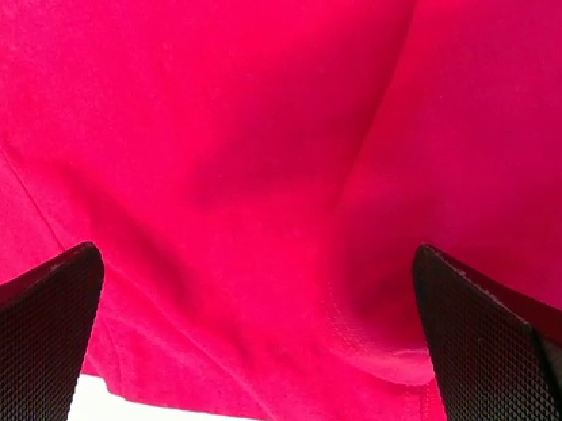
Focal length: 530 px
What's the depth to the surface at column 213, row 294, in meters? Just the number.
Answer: 0.197
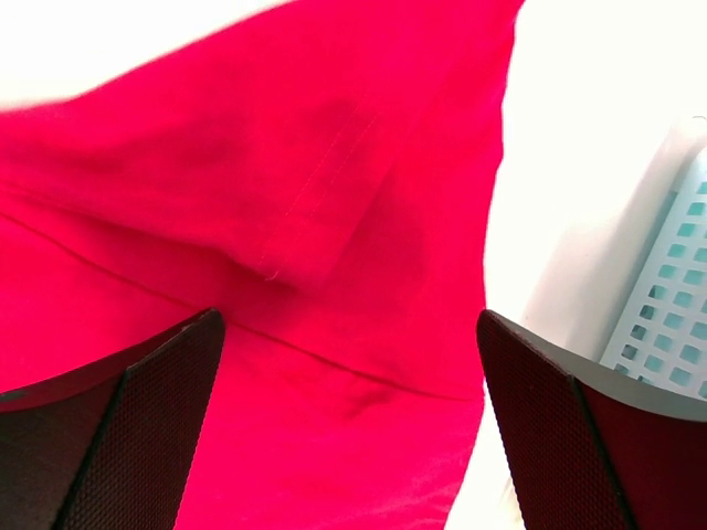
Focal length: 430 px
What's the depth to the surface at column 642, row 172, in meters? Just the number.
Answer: 0.210
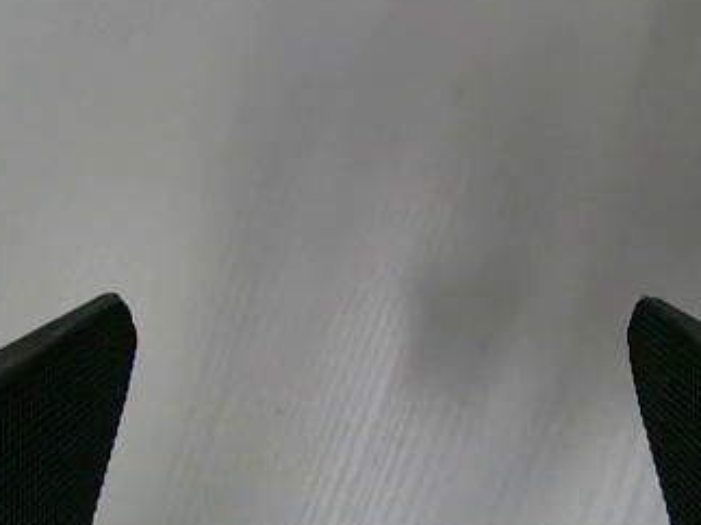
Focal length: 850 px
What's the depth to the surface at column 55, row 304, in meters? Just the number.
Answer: 0.310
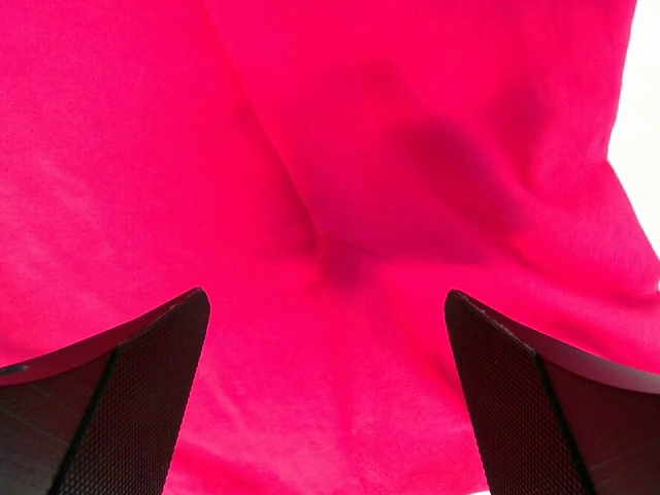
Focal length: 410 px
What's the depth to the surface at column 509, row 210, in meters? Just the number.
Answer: 0.177
